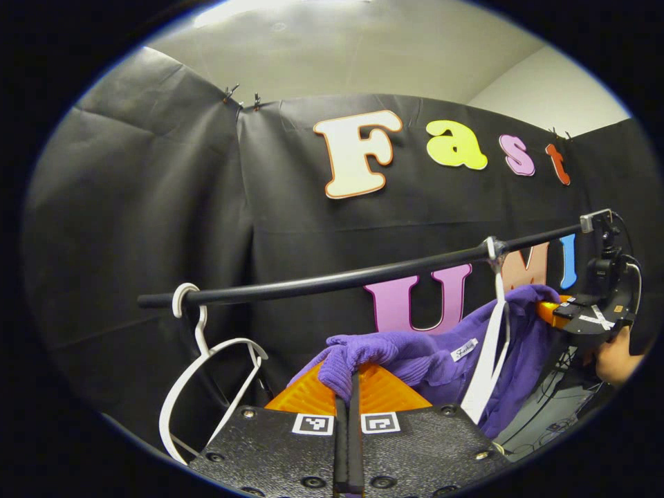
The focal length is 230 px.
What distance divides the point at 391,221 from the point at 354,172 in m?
0.186

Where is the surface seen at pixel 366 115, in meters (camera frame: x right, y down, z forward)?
(0.101, -0.482, 0.578)

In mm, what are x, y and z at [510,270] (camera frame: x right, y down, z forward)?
(544, 74, 514)

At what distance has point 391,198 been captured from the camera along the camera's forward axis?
0.570m

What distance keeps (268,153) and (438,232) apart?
56.3 centimetres

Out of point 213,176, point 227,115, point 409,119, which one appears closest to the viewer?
point 213,176

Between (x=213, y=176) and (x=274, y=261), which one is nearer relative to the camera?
(x=213, y=176)

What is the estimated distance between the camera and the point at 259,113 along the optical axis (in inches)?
24.99

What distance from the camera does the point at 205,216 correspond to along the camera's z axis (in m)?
0.412

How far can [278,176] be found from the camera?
584 mm

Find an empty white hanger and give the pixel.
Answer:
(200, 377)

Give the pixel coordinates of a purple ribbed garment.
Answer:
[429,356]

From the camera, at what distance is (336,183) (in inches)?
22.99

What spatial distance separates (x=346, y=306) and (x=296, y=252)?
206 mm

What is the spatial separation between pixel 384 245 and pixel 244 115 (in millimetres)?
722

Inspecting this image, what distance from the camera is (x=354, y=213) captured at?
1.890 feet

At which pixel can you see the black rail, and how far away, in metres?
(332, 281), 0.187 metres

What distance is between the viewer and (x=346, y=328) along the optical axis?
1.804ft

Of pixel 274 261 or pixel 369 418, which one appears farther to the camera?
pixel 274 261

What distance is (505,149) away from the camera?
22.04 inches
